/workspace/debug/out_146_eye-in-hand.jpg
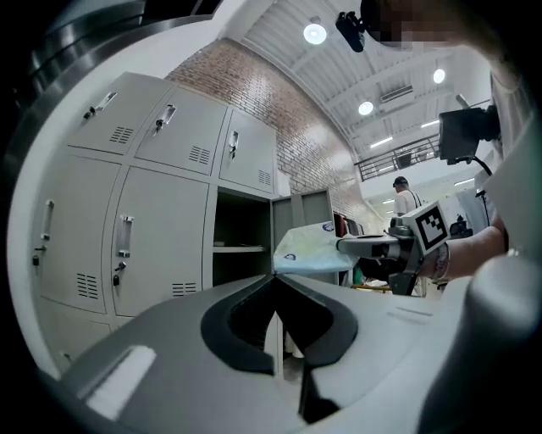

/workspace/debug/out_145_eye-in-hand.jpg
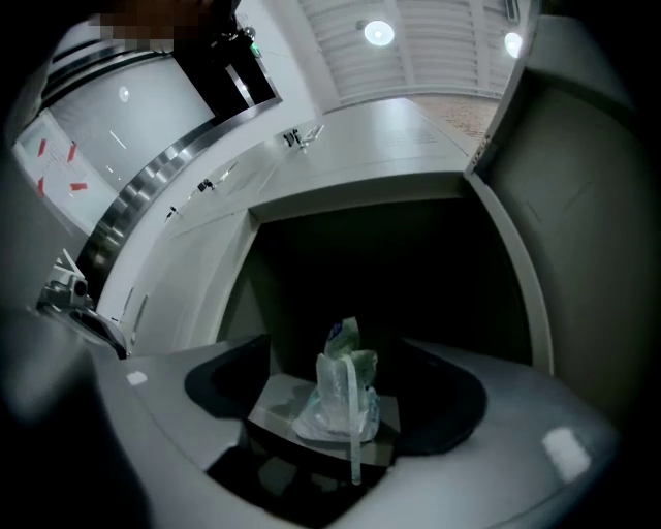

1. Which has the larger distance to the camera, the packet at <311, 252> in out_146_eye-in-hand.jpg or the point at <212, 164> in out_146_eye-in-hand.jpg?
the point at <212, 164> in out_146_eye-in-hand.jpg
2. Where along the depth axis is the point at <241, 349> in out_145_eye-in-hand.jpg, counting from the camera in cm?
5.4 cm
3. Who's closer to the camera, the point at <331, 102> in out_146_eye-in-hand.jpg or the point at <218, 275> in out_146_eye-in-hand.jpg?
the point at <218, 275> in out_146_eye-in-hand.jpg
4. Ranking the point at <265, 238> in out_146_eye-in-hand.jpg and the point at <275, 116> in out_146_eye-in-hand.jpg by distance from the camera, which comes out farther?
the point at <275, 116> in out_146_eye-in-hand.jpg
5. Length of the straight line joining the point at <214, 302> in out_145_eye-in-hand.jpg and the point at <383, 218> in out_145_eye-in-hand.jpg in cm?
20.4 cm
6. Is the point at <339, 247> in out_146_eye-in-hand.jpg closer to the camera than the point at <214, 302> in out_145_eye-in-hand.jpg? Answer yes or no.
no
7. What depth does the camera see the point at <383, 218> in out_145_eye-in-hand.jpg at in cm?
16.9 cm
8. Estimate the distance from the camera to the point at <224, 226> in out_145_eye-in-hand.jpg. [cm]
18.8 cm
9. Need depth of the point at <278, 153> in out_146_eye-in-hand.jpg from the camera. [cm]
138.0 cm
